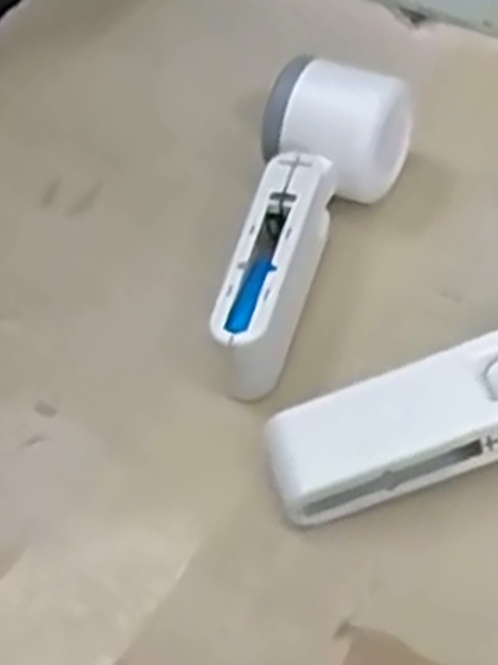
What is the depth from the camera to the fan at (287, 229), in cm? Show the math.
Edges: (348, 65), (259, 399)
Real span parallel to the image plane ≈ 14.4 cm
Apparent span = √((348 − 259)² + (399 − 65)²) = 346 px
Focal length ≈ 1080 px
Distance from the camera = focal length × real span ÷ apparent span = 1080 × 14.4 ÷ 346 = 44.9 cm
